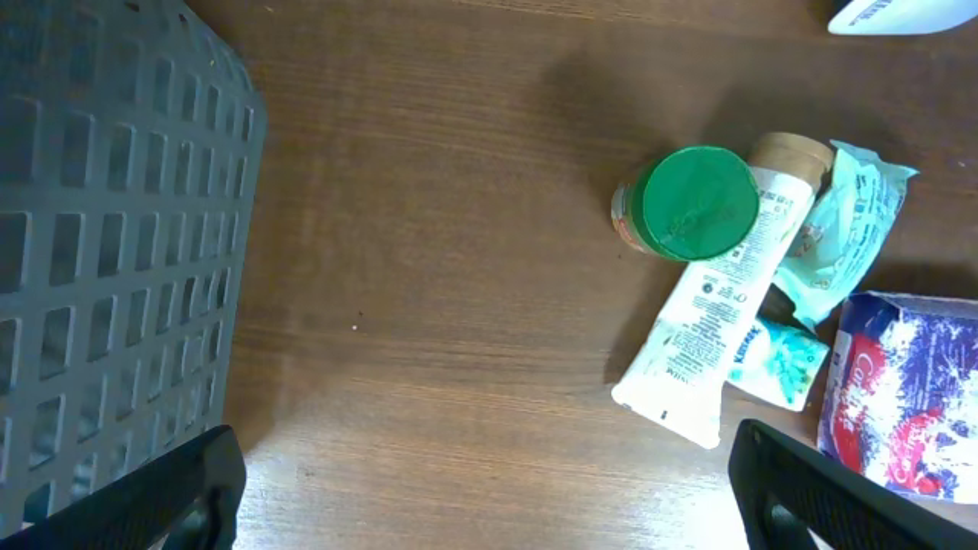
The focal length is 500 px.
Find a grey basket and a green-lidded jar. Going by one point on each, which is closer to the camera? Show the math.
Grey basket: at (106, 229), depth ≈ 19.9 cm
Green-lidded jar: at (696, 202), depth ≈ 27.8 cm
Depths: 19.9 < 27.8
Closer: grey basket
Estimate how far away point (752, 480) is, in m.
0.087
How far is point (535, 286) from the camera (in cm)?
36.8
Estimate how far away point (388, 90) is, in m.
0.356
